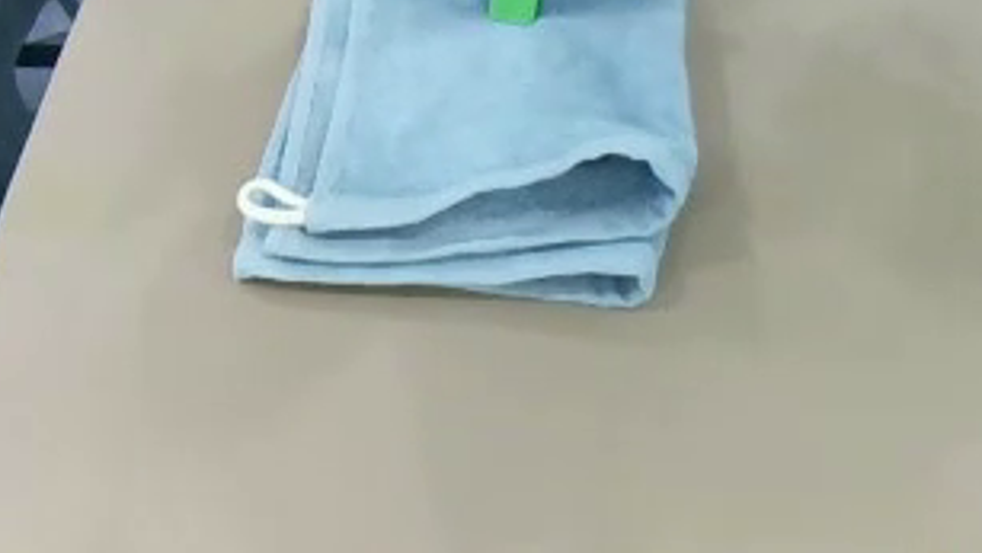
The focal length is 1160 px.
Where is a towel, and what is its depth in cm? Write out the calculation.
Pixel: (449, 145)
Edge pixels: (284, 112), (692, 141)
Span in the image = √((692 − 284)² + (141 − 112)²) = 409 px
Physical span ≈ 18.6 cm
Distance = focal length × physical span ÷ span in the image = 1160 × 18.6 ÷ 409 = 52.8 cm
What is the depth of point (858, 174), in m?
0.51
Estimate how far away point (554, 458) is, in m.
0.43
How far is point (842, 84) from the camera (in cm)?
53.7
